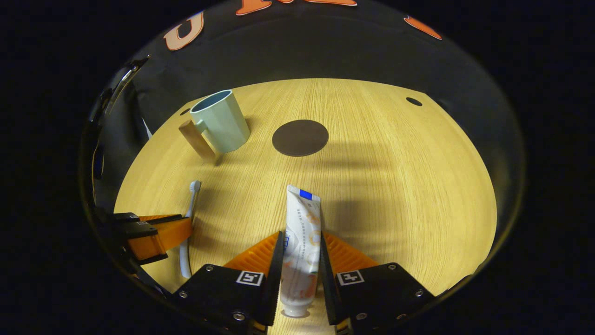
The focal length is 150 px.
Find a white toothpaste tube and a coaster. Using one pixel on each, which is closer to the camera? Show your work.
White toothpaste tube: pixel (302, 227), depth ~ 12.6 cm
Coaster: pixel (300, 137), depth ~ 22.9 cm
Depths: 12.6 < 22.9
Closer to the camera: white toothpaste tube
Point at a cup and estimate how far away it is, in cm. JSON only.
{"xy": [218, 120], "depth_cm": 17.9}
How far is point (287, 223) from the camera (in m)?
0.133
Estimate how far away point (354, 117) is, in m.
0.250
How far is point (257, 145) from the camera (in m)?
0.231
